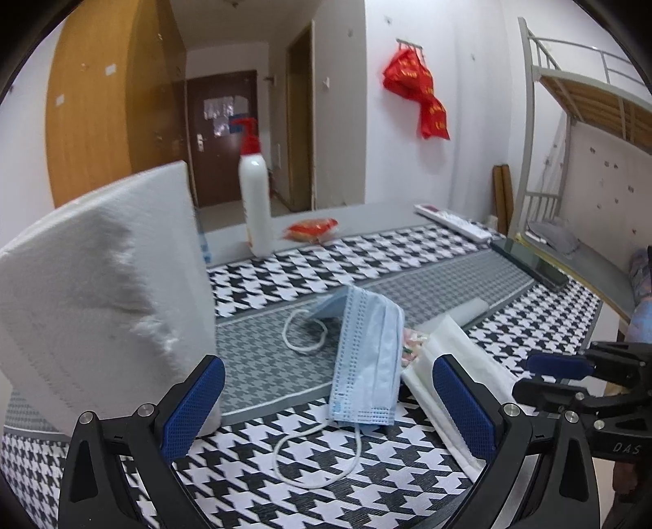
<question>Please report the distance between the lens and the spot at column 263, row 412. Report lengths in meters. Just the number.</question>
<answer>0.162</answer>
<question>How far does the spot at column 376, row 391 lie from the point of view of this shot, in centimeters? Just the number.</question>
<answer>15.0</answer>
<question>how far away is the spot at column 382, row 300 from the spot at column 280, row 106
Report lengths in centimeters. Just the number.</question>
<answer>314.9</answer>
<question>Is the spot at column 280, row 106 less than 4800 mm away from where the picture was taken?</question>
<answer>Yes</answer>
